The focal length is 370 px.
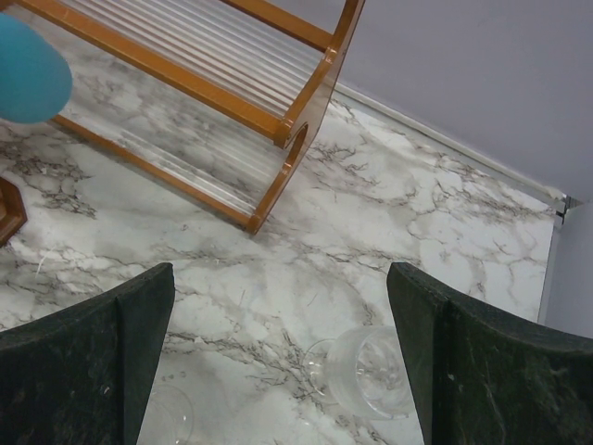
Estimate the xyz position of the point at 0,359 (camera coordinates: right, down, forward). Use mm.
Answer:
(-50, 23, 61)

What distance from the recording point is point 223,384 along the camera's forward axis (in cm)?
38.5

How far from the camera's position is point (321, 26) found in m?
0.41

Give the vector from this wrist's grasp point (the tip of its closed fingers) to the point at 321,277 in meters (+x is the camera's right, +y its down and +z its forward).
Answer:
(0.035, 0.047, 0.297)

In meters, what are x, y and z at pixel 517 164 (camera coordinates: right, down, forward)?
(0.337, -0.092, 0.555)

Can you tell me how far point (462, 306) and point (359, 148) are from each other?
0.46 metres

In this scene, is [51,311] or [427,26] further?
[427,26]

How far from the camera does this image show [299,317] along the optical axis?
1.392 feet

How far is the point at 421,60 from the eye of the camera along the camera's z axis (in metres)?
0.49

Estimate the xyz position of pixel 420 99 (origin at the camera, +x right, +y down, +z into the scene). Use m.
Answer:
(0.181, -0.184, 0.537)

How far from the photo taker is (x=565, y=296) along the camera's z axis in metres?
0.49

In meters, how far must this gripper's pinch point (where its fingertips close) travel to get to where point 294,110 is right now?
0.20

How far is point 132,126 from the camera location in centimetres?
48.1

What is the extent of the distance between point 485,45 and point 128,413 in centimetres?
50.8

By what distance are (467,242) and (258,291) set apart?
0.29 meters

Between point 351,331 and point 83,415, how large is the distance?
31.0 cm

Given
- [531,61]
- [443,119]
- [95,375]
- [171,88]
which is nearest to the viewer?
[95,375]

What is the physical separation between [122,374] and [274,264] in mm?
342

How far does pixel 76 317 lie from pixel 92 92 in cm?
50.2

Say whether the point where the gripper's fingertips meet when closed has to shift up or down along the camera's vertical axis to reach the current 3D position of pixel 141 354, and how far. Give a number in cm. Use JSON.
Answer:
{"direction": "down", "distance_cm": 2.3}

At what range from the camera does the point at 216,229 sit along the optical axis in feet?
1.47

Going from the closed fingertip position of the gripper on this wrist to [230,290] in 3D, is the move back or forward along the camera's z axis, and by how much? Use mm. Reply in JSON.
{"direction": "forward", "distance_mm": 274}

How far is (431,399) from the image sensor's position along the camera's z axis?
105 mm

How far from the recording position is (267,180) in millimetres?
483

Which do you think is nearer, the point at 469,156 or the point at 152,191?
the point at 152,191

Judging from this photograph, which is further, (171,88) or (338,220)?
(171,88)

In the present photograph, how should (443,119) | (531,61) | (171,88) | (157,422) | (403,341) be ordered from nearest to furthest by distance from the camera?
(403,341), (157,422), (531,61), (171,88), (443,119)
